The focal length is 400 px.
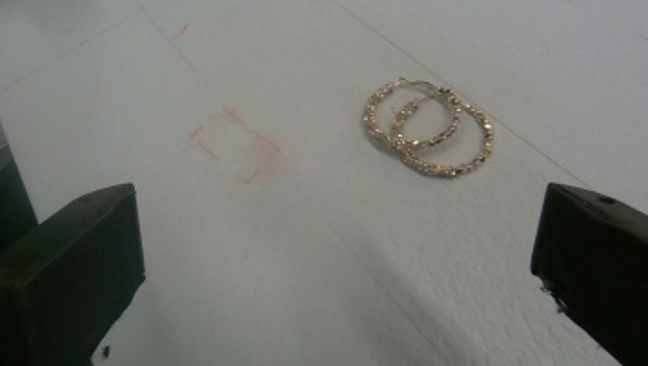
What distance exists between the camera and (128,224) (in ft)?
0.27

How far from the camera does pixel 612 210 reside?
80 mm

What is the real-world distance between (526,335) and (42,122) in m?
0.26

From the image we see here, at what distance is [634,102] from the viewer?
187mm

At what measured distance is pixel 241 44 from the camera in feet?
0.75

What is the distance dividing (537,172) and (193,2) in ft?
0.73

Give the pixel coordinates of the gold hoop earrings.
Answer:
(430,124)

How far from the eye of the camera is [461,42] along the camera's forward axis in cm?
21.3

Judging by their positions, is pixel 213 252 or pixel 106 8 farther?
pixel 106 8

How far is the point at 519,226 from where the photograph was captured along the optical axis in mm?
165

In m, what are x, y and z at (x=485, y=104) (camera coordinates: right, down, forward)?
(0.077, -0.038, 0.194)

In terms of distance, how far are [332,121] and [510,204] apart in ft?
0.29

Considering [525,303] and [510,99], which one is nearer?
[525,303]

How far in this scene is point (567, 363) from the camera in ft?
0.47

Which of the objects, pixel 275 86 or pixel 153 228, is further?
pixel 275 86

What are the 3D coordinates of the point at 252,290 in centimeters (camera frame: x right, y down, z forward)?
(-3.0, 4.4, 16.2)

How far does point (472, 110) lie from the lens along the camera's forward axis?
0.19 m

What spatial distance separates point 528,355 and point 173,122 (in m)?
0.19
